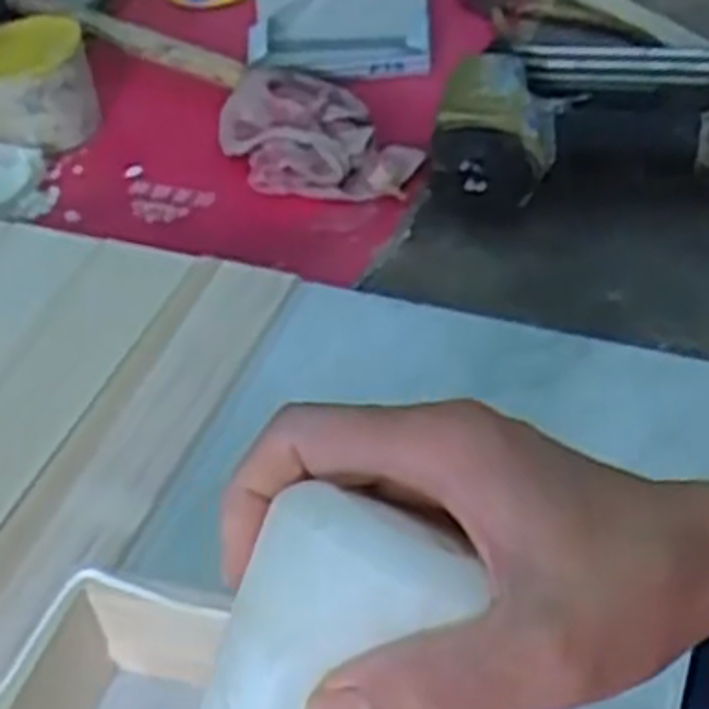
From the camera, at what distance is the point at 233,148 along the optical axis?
0.722 metres

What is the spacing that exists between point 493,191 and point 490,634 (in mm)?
413

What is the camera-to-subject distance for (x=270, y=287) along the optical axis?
1.915ft

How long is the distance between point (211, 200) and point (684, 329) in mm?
300

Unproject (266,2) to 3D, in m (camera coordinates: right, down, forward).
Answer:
(-0.064, -0.258, 0.842)

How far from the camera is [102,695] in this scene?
0.417 meters

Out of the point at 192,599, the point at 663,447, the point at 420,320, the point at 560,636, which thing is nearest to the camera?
the point at 560,636

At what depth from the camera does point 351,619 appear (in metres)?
0.250

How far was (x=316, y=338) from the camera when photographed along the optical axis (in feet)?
1.781

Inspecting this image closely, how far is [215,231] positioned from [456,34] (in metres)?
0.270

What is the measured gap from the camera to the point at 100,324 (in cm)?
58.3

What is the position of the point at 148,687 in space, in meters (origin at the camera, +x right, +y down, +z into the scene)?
(-0.080, 0.130, 0.421)

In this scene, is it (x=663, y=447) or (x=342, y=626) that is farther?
(x=663, y=447)

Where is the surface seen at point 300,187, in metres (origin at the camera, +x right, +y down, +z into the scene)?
(-0.033, -0.101, 0.682)

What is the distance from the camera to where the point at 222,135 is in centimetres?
73.0

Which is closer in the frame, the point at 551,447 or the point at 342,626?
the point at 342,626

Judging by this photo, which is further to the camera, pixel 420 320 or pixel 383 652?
pixel 420 320

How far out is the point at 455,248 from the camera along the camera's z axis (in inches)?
24.92

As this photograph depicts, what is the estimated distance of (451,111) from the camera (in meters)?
0.621

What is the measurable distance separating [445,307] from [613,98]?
197 millimetres

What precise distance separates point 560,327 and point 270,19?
0.401 m

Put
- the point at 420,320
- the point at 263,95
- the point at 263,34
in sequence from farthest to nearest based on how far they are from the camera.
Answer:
the point at 263,34
the point at 263,95
the point at 420,320

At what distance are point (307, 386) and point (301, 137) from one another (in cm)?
21.1
